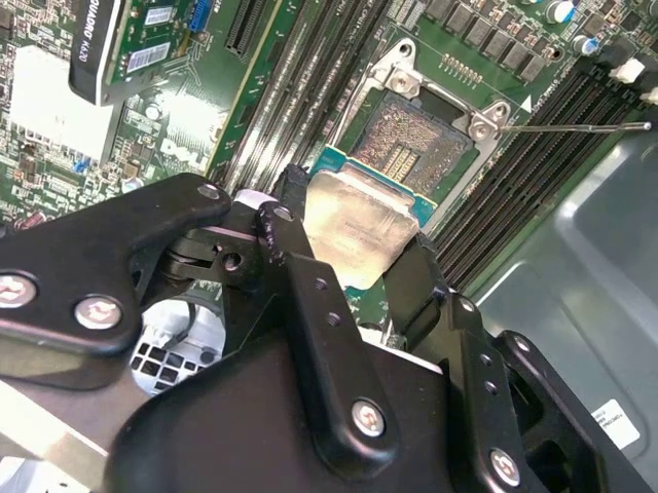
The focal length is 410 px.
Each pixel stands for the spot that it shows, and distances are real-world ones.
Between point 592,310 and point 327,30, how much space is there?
17.3 centimetres

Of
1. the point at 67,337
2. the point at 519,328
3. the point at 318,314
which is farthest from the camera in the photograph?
the point at 519,328

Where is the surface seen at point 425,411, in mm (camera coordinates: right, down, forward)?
(19, 32, 78)

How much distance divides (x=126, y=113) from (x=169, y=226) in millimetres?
148

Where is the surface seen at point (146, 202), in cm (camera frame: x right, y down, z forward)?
(-3.9, -0.9, 8.8)

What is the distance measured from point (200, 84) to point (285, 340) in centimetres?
16.0

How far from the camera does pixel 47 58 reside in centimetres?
18.2

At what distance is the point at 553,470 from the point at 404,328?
53mm

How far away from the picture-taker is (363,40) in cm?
18.2

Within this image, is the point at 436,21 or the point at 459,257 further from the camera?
the point at 459,257

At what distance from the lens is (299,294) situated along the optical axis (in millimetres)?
80

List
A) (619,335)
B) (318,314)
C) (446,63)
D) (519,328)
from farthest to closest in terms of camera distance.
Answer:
1. (519,328)
2. (446,63)
3. (619,335)
4. (318,314)

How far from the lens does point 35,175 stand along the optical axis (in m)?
0.221

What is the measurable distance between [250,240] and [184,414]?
5.4 centimetres

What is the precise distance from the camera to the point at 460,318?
4.38 inches

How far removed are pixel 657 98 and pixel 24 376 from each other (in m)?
0.237

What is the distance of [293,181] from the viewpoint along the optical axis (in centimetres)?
13.1

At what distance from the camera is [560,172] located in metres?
0.212

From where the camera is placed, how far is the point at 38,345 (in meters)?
0.053

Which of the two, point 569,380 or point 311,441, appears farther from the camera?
point 569,380

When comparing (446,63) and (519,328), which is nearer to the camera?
(446,63)

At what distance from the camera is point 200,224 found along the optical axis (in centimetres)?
9.7

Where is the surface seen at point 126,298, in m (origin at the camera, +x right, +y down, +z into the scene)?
(-0.032, 0.009, 0.065)
